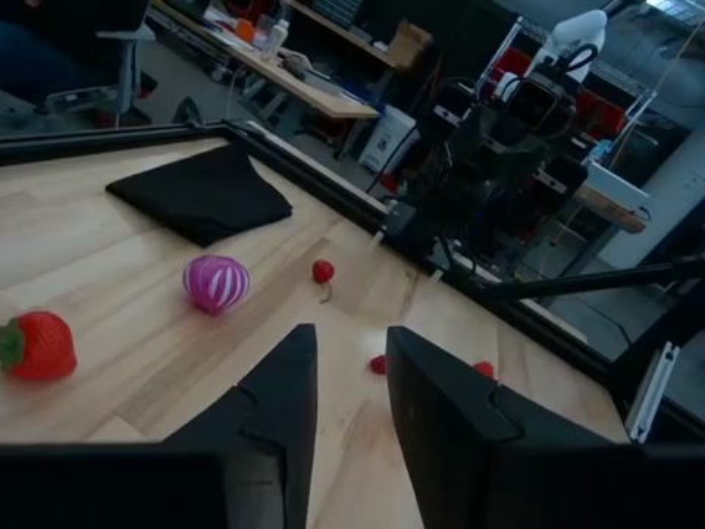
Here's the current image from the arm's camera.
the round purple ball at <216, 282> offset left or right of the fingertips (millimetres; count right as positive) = -84
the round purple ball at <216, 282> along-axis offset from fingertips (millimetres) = 256
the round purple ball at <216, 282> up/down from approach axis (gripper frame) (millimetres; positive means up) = -84
